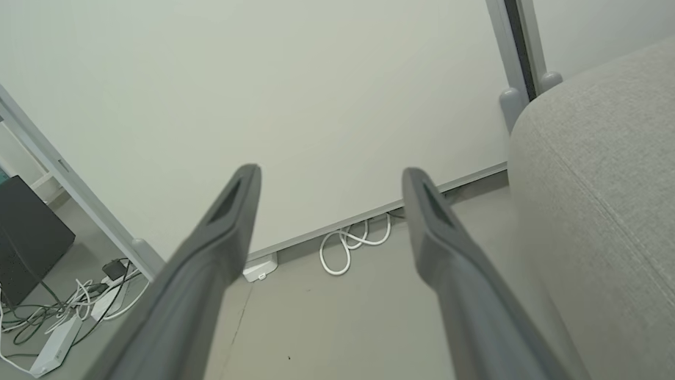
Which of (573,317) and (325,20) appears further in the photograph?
(325,20)

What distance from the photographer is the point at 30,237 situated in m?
1.796

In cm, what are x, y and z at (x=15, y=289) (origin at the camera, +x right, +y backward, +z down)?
(-145.5, -159.7, 45.4)

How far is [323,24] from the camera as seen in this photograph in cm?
64.1

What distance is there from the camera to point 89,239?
6.435 feet

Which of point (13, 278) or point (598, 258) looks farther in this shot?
point (13, 278)

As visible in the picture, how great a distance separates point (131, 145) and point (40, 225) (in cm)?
158.9

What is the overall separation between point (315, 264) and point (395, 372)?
0.365 meters

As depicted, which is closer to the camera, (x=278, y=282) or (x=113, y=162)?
(x=113, y=162)

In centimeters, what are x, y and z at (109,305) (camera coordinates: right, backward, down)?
(-75.8, -120.4, 38.3)

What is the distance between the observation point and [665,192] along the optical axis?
0.832ft

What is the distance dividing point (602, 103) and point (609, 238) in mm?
162

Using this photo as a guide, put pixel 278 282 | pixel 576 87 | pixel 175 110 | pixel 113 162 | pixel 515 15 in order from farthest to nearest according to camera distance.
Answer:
1. pixel 278 282
2. pixel 113 162
3. pixel 175 110
4. pixel 515 15
5. pixel 576 87

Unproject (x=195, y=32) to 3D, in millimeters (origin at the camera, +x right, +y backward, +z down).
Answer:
(-272, -653, -297)

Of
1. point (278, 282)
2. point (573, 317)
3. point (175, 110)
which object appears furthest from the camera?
point (278, 282)

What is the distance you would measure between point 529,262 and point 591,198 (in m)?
0.413

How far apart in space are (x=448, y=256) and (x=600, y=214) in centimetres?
28.5

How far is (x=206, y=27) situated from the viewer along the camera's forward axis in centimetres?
64.8

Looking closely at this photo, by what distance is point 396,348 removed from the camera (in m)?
0.662

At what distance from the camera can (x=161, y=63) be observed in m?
0.687

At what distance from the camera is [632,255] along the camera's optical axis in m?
0.253

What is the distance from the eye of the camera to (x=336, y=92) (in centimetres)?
71.1

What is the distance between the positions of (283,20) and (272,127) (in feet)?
0.719
